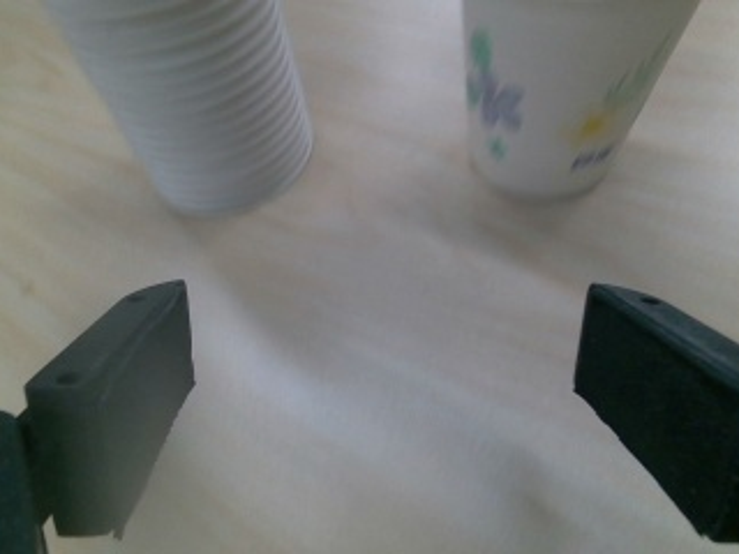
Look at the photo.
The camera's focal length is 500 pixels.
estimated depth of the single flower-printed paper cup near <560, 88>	14.6 cm
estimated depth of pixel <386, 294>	17.0 cm
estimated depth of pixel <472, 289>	16.8 cm
